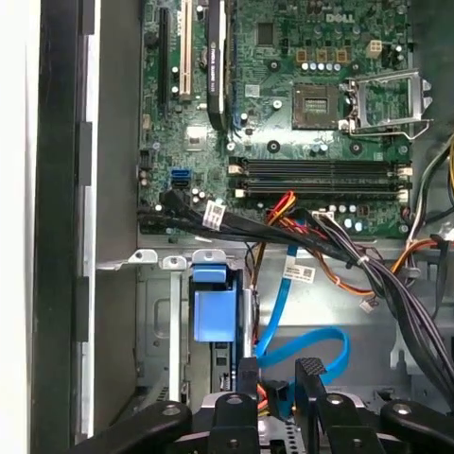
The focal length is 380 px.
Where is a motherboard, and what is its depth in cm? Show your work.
Location: (271, 98)
Edge pixels: (142, 110), (420, 120)
Span in the image = √((420 - 142)² + (120 - 110)²) = 278 px
Real span ≈ 24.4 cm
Distance = focal length · real span / span in the image = 380 · 24.4 / 278 = 33.4 cm
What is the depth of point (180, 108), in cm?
33.6
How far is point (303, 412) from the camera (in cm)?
12.5
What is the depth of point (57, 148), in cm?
17.9
